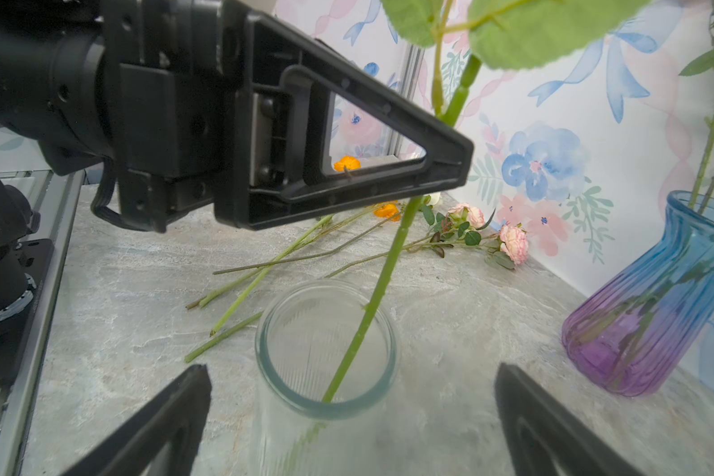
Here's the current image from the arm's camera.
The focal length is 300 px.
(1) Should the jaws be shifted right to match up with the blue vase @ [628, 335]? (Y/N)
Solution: Y
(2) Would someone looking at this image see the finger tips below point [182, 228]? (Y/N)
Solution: Y.
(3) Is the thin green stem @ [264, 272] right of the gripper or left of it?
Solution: I'd say left.
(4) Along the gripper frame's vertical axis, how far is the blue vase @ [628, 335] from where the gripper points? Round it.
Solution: Shift 20 cm down.
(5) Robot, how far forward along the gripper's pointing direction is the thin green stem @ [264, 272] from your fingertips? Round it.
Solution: Estimated 29 cm.
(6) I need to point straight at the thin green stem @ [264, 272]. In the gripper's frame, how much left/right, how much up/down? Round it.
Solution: You'd move 12 cm left and 18 cm down.
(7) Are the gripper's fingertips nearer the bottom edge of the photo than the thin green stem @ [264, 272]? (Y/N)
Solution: Y.
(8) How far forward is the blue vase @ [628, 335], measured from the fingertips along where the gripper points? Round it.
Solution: Still 19 cm.
